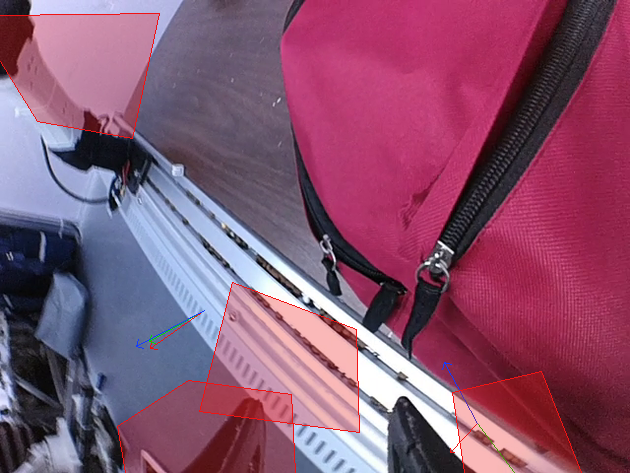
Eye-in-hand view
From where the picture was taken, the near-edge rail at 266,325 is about 11 in away.
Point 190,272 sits 14 in from the camera.
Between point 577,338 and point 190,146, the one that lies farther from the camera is point 190,146.
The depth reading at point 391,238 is 6 in.
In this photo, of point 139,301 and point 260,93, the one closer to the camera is point 260,93.
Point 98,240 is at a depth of 22 in.
